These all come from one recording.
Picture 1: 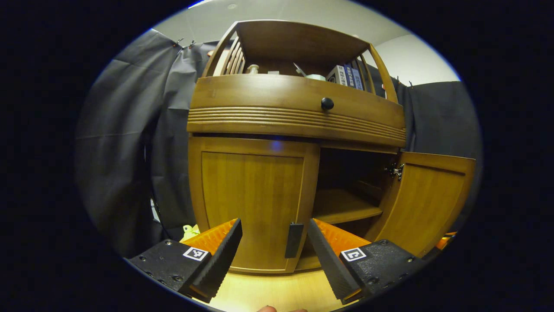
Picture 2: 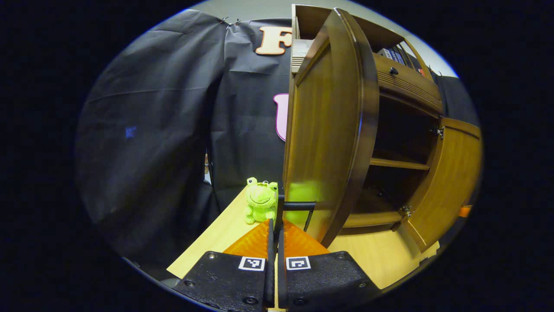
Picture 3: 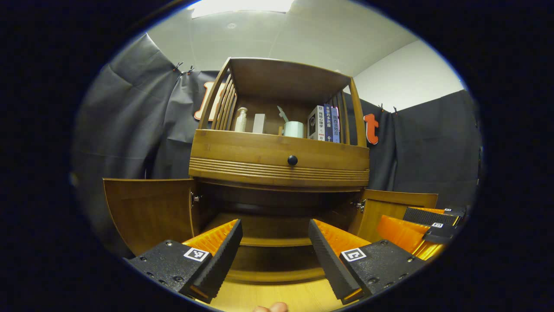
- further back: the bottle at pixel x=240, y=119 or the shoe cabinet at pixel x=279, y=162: the bottle
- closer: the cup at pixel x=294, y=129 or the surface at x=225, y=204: the cup at pixel x=294, y=129
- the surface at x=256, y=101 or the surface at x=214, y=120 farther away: the surface at x=256, y=101
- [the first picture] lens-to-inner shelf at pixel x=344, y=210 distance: 350 mm
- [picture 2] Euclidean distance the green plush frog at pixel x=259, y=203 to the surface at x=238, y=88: 652 mm
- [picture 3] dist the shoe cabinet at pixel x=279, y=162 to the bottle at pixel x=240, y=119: 372 mm
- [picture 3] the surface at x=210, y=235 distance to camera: 98 mm
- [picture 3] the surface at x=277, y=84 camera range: 586 mm
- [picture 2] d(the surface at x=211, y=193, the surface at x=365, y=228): 802 mm
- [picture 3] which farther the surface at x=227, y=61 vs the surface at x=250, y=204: the surface at x=250, y=204
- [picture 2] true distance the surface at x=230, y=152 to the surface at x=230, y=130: 137 mm
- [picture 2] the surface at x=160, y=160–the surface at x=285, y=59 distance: 854 mm
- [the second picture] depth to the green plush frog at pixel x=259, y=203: 473 mm
